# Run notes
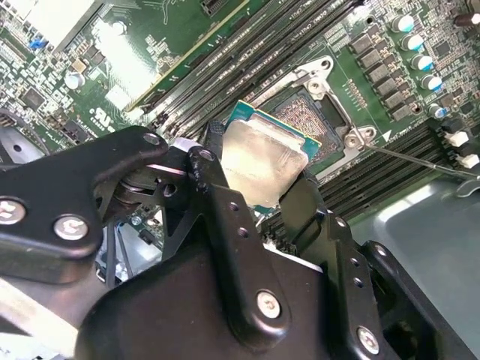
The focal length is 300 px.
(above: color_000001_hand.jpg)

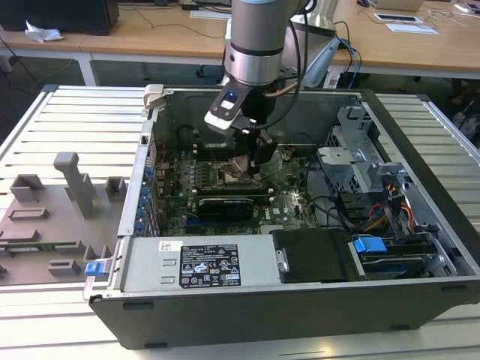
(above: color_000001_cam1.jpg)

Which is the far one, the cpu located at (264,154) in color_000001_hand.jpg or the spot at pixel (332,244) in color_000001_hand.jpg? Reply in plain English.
Of the cpu located at (264,154) in color_000001_hand.jpg and the spot at pixel (332,244) in color_000001_hand.jpg, the one sitting further away is the cpu located at (264,154) in color_000001_hand.jpg.
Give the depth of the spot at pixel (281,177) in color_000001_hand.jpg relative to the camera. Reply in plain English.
The image puts the spot at pixel (281,177) in color_000001_hand.jpg at a depth of 14.6 cm.
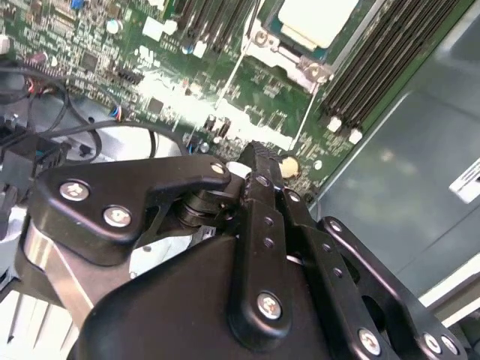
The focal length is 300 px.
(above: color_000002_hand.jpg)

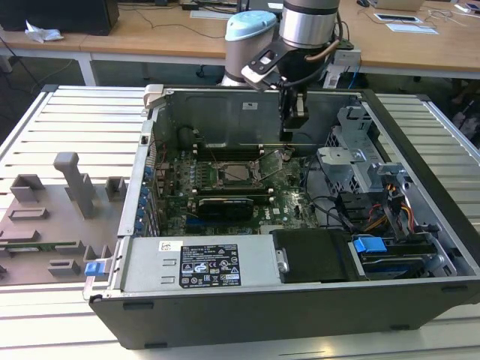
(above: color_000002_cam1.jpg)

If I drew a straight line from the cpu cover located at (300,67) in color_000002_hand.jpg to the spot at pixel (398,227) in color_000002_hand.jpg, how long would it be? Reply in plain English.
A straight line from the cpu cover located at (300,67) in color_000002_hand.jpg to the spot at pixel (398,227) in color_000002_hand.jpg would be 12.9 cm long.
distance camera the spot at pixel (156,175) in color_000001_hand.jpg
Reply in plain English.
The distance between the lens and the spot at pixel (156,175) in color_000001_hand.jpg is 10.0 cm.
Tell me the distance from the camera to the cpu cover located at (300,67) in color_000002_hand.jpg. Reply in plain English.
Along the camera's viewing axis, the cpu cover located at (300,67) in color_000002_hand.jpg is 21.9 cm out.
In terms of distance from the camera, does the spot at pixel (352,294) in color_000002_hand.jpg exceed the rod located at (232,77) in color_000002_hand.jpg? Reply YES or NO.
NO
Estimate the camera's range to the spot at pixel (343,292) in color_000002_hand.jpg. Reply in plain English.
The distance between the lens and the spot at pixel (343,292) in color_000002_hand.jpg is 7.8 cm.
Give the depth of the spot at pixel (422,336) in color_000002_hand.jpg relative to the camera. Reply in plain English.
The spot at pixel (422,336) in color_000002_hand.jpg lies at roughly 8.1 cm from the camera.
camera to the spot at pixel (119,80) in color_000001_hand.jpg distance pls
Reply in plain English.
The spot at pixel (119,80) in color_000001_hand.jpg has a depth from the camera of 18.8 cm.
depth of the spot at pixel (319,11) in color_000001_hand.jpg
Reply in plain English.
The camera's distance to the spot at pixel (319,11) in color_000001_hand.jpg comes out to 16.4 cm.
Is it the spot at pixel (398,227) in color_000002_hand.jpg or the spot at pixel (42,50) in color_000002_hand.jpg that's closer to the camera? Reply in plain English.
Of the spot at pixel (398,227) in color_000002_hand.jpg and the spot at pixel (42,50) in color_000002_hand.jpg, nearest the camera position is the spot at pixel (398,227) in color_000002_hand.jpg.
